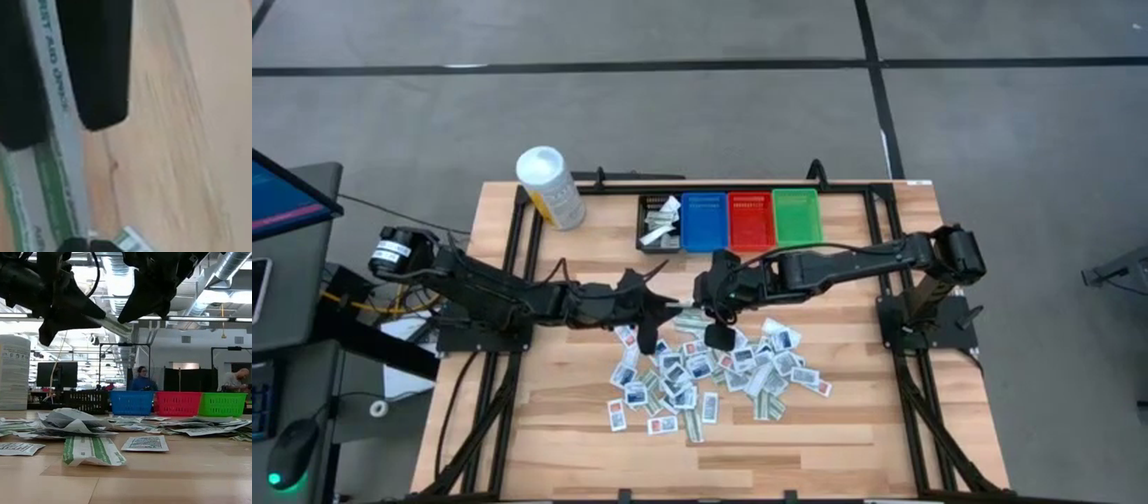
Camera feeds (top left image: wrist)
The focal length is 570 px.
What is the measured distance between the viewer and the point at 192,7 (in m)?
0.348

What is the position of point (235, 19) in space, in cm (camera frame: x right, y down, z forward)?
(6.2, -6.1, 34.9)

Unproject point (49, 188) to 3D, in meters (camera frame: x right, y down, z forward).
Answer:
(-0.016, 0.013, 0.115)

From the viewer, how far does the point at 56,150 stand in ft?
0.368

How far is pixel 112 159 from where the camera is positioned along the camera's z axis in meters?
0.295

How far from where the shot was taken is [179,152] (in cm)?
30.3

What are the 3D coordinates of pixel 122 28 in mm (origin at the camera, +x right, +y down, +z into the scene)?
(-1, -20, 121)

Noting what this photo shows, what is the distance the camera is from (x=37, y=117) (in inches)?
4.30

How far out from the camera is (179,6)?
347 mm

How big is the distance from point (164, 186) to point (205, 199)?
0.071ft

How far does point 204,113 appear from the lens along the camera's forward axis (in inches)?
12.46

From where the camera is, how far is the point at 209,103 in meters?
0.320

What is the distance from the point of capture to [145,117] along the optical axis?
12.17 inches
